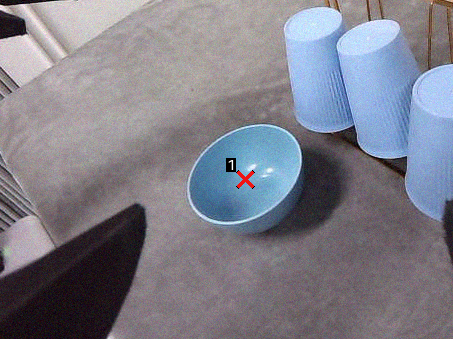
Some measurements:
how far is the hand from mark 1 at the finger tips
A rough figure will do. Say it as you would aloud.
fifteen inches
